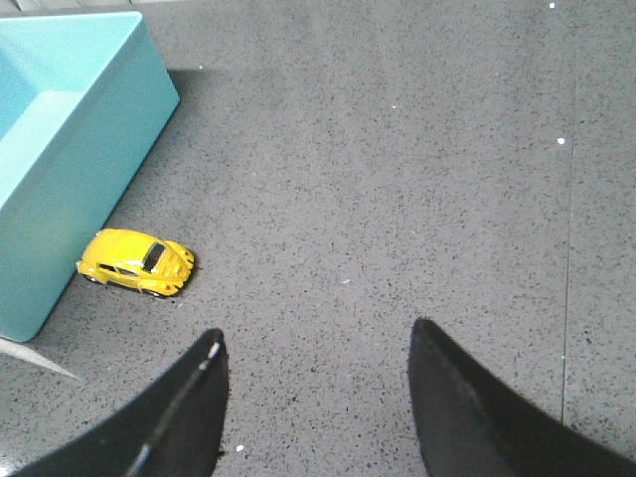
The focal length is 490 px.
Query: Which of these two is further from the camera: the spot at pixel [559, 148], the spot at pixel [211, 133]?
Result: The spot at pixel [211, 133], by depth.
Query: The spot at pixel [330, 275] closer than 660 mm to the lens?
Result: yes
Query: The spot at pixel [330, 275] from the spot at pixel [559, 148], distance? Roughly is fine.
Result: ~214 mm
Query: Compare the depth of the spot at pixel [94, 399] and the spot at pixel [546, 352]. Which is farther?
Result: Probably the spot at pixel [94, 399].
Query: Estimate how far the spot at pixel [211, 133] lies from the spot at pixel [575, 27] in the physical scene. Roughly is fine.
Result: approx 376 mm
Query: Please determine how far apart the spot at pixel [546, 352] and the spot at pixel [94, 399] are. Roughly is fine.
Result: I'd say 325 mm.
